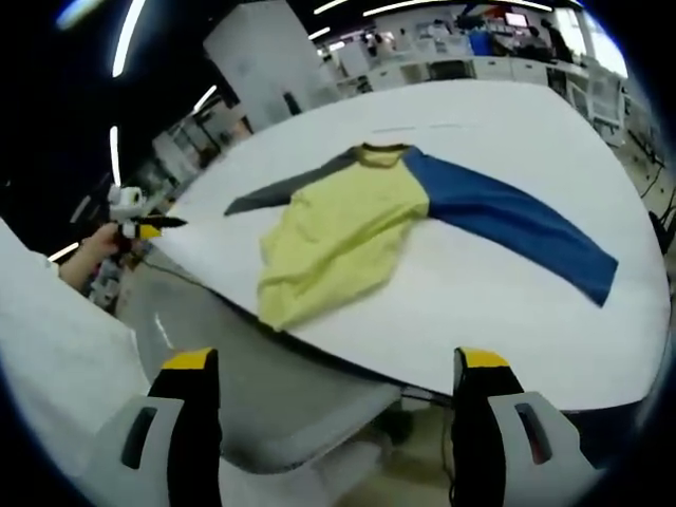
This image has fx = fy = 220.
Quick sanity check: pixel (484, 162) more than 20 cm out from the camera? Yes.
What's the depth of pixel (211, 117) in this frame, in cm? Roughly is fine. 339 cm.
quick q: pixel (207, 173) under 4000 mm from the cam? Yes.
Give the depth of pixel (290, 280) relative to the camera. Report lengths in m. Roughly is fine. 0.32 m.
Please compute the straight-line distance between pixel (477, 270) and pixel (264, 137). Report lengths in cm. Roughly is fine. 142 cm.
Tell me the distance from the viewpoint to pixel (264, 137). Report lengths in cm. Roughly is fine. 126 cm.
